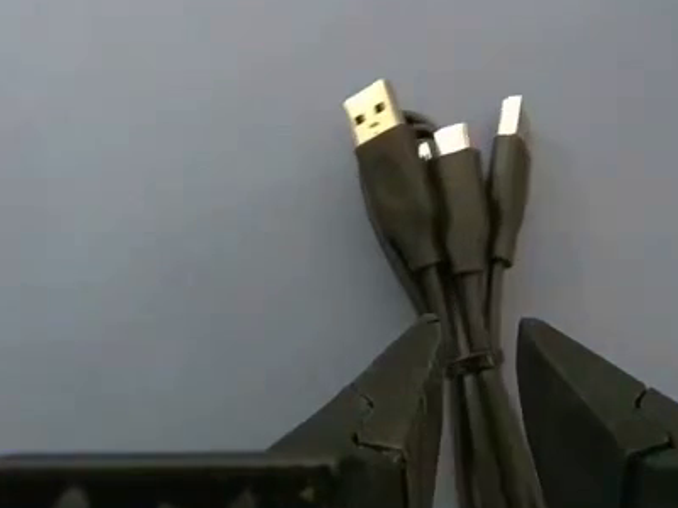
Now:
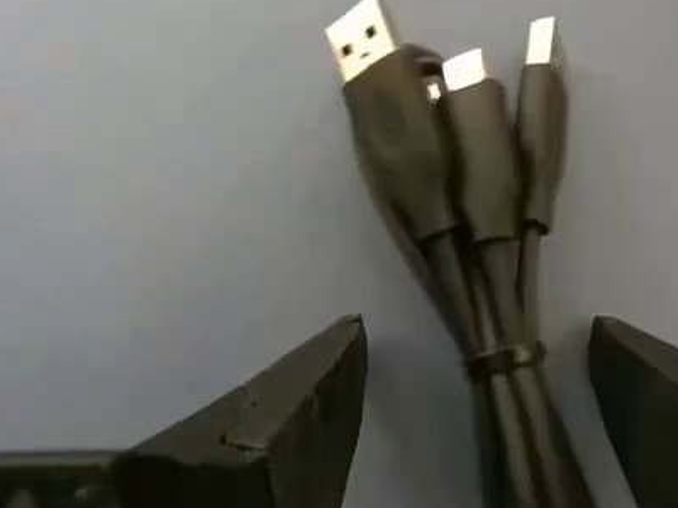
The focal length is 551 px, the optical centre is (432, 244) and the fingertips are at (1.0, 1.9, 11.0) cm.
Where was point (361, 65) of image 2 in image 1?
[371, 133]
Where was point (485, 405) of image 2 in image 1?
[451, 399]
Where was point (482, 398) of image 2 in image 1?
[449, 393]
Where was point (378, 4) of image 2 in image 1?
[386, 86]
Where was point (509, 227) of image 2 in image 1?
[480, 263]
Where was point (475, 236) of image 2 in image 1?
[454, 269]
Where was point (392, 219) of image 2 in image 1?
[389, 251]
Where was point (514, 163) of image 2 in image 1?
[486, 212]
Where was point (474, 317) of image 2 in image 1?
[452, 330]
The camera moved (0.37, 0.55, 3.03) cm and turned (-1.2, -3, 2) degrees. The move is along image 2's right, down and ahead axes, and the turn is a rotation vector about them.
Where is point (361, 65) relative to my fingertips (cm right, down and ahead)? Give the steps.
In image 1: (371, 133)
Lens distortion: small
With the camera's turn undone = (371, 133) rotated by (1.2, 3, -2) degrees = (396, 123)
Disparity in y = 123 − 65 = 58 px
Pixels from centre = 123 − 244 = -121 px
Depth = (focal length × move down − pixels from centre × move ahead) ÷ disparity = (551 × 0.55 − (-121) × 3.03) ÷ 58 = (303.05 − (-366.63)) ÷ 58 = 669.68 ÷ 58 = 11.5 cm
Right of the camera = (x − centre x) × depth ÷ focal length = (361 − 432) × 11.5 ÷ 551 = -1.5 cm
Down from the camera = (y − centre y) × depth ÷ focal length = (65 − 244) × 11.5 ÷ 551 = -3.7 cm
From the fingertips = (right, down, depth) − fingertips = (-1.5, -3.7, 11.5) − (1.0, 1.9, 11.0) = (-2.5, -5.6, 0.5) cm
Would the fingertips close on that exact spot? no
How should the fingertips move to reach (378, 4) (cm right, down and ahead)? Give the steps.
In image 1: (386, 86)
Lens distortion: small
With the camera's turn undone = (386, 86) rotated by (1.2, 3, -2) degrees = (409, 75)
Disparity in y = 75 − 4 = 71 px
Pixels from centre = 75 − 244 = -169 px
Depth = (focal length × move down − pixels from centre × move ahead) ÷ disparity = (551 × 0.55 − (-169) × 3.03) ÷ 71 = (303.05 − (-512.07)) ÷ 71 = 815.12 ÷ 71 = 11.5 cm
Right of the camera = (x − centre x) × depth ÷ focal length = (378 − 432) × 11.5 ÷ 551 = -1.1 cm
Down from the camera = (y − centre y) × depth ÷ focal length = (4 − 244) × 11.5 ÷ 551 = -5.0 cm
From the fingertips = (right, down, depth) − fingertips = (-1.1, -5.0, 11.5) − (1.0, 1.9, 11.0) = (-2.1, -6.9, 0.5) cm
Would the fingertips close on that exact spot? no
